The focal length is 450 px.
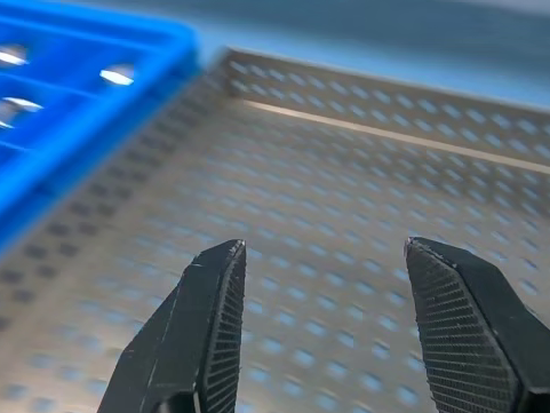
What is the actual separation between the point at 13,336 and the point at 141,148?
0.132m

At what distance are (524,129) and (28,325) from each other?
309 millimetres

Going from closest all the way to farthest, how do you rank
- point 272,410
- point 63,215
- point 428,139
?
point 272,410 < point 63,215 < point 428,139

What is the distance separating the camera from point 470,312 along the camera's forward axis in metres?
0.069

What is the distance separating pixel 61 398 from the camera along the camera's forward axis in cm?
19.9

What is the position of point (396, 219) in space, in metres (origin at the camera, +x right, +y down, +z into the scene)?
(0.074, 0.008, 0.275)

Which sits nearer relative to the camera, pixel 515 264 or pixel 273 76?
pixel 515 264

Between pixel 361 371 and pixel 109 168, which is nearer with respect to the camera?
pixel 361 371

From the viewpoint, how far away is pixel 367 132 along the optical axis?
32.9 centimetres

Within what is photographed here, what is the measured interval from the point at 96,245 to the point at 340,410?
0.510 feet

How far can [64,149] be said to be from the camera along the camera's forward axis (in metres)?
0.245

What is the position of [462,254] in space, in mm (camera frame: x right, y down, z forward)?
(35, 9, 83)

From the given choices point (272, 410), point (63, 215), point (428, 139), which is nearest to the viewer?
point (272, 410)

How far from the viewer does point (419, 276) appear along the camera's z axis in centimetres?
9.4

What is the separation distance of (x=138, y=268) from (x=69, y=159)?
0.238ft

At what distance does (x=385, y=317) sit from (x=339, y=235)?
5.8cm

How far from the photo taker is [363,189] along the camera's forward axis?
292 millimetres

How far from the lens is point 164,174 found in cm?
29.7

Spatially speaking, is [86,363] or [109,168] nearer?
[86,363]

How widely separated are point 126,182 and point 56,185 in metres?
0.041

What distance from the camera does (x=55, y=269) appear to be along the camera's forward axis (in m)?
0.235

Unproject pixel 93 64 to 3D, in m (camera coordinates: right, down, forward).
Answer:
(-0.147, -0.115, 0.364)

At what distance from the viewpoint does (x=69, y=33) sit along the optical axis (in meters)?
0.358
